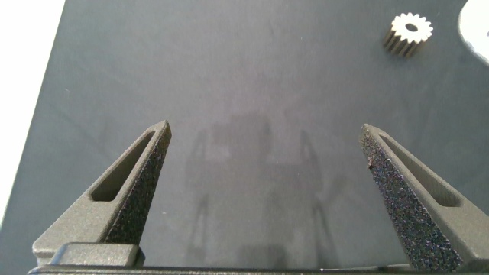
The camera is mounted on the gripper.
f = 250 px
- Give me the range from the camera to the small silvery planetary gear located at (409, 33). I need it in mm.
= 268
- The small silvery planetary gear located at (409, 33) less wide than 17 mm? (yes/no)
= no
